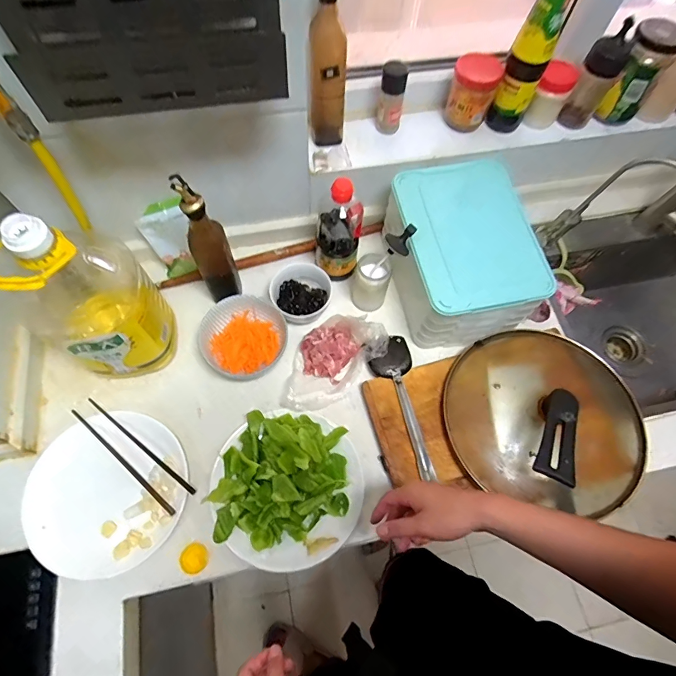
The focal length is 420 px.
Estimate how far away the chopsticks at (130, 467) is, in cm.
68.7
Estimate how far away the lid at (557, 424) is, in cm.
68.7
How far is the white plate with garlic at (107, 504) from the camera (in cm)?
67.1
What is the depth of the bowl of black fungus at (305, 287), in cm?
79.9
